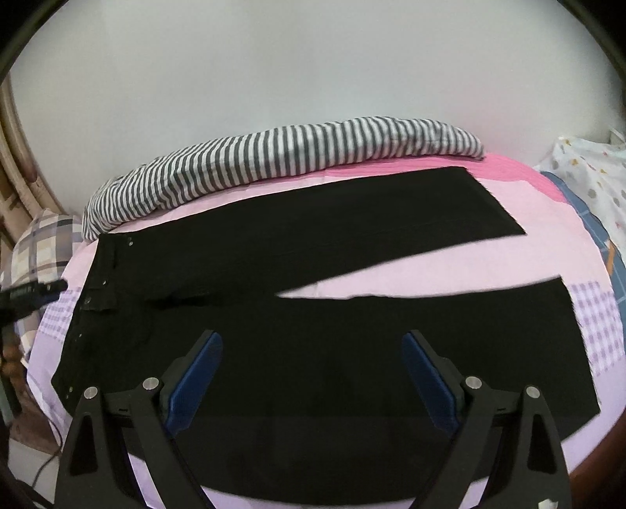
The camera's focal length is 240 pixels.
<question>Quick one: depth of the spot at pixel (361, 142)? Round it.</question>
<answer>roughly 0.39 metres</answer>
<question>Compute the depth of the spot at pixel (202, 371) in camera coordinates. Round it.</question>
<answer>roughly 0.09 metres</answer>
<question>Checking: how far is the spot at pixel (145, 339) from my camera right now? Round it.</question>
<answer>roughly 0.24 metres</answer>
